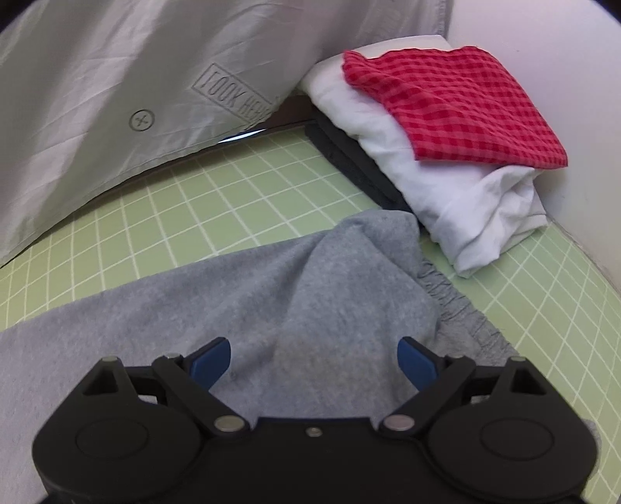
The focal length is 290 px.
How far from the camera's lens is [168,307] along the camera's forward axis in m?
0.213

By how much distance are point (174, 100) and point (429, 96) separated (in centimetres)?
27.2

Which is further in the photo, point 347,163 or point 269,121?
point 269,121

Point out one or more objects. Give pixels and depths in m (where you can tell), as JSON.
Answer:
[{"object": "crinkled pale sheet", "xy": [117, 78], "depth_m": 0.199}, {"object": "green gridded mat", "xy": [217, 205], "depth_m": 0.300}, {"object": "grey fleece garment", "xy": [249, 295]}]

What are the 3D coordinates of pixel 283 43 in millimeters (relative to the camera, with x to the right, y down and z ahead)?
(-42, -272, 272)

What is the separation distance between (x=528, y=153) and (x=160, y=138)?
0.418m

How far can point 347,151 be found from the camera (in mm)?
328

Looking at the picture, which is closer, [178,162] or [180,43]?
[180,43]

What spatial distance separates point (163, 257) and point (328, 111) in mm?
256

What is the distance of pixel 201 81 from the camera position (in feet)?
0.850

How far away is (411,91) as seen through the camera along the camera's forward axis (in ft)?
0.748

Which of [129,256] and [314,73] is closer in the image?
[129,256]

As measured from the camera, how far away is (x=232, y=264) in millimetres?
238

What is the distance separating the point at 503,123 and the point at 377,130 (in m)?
0.154

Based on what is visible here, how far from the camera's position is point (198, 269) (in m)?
0.231

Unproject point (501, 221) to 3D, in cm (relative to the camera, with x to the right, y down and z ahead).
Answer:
(17.9, -4.6, 24.0)

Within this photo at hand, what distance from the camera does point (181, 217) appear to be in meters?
0.286

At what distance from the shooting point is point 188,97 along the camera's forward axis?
0.871 ft
